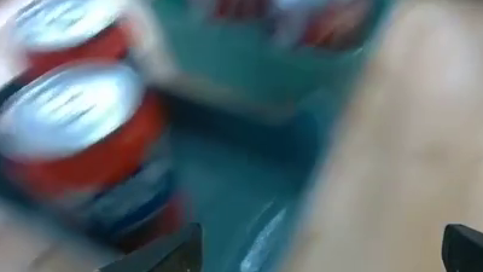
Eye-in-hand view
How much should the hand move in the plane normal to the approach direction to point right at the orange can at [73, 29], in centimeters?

left: 12.2 and up: 5.6

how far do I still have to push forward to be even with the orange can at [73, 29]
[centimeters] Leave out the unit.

11.5

